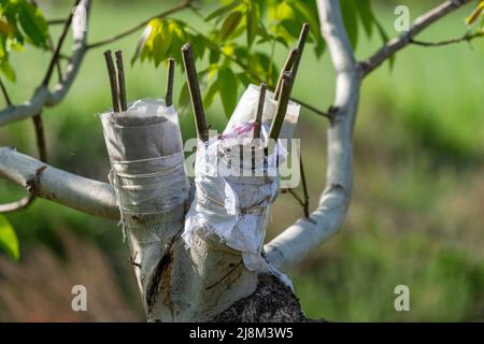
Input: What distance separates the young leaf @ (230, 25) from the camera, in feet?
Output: 6.3 ft
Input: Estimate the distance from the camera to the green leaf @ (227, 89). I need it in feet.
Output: 6.2 ft
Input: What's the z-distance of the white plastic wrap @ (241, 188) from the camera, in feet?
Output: 4.8 ft
